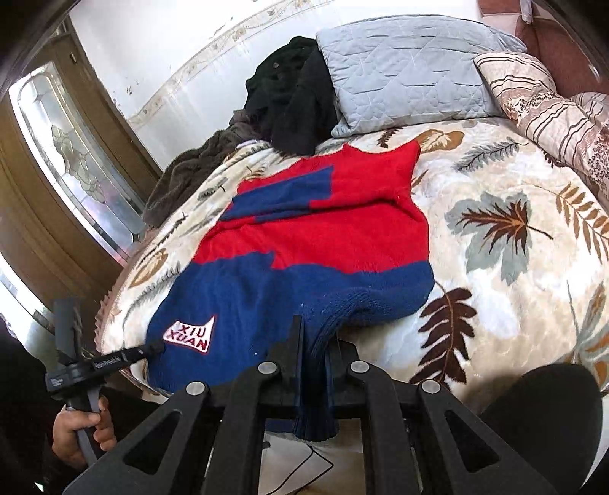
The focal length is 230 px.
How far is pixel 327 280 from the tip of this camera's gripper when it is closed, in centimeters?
11.1

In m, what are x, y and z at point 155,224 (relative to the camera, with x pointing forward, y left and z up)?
(0.725, 0.569, 0.133)

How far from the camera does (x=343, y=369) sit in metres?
0.078

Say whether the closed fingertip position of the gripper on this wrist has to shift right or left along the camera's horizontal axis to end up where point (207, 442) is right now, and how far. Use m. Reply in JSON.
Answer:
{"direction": "left", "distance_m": 0.034}

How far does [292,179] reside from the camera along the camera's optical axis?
1.340ft

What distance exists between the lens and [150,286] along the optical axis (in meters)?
0.440

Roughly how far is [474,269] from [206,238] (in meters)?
0.437

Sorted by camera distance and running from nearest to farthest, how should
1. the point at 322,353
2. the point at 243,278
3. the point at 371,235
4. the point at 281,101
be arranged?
the point at 322,353
the point at 371,235
the point at 243,278
the point at 281,101

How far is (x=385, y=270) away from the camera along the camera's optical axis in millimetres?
226

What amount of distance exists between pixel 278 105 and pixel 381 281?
0.598 meters

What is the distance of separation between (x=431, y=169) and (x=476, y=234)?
155mm

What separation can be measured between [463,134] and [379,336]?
444 millimetres

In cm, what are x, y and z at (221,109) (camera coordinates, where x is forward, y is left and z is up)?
(89.1, 41.8, 71.6)

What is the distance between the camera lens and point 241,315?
0.257m

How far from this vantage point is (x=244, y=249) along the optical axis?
35.5 centimetres

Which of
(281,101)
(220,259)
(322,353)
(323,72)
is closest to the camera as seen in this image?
(322,353)

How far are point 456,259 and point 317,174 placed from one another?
0.260 meters

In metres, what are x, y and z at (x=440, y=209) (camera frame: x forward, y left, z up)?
(0.254, -0.163, 0.062)

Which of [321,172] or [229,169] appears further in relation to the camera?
[229,169]

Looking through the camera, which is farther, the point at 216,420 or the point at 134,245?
the point at 134,245

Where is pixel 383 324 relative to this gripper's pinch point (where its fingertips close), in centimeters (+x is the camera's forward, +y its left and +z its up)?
(7.0, -6.7, -2.2)

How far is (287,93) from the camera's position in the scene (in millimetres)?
544

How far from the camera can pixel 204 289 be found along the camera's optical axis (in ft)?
1.069

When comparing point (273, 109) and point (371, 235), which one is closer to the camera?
point (371, 235)

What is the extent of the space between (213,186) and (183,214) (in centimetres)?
13.5

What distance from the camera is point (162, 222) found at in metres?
0.733

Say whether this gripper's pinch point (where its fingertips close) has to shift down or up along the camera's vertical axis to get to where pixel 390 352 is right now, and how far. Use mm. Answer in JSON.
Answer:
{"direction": "down", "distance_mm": 43}
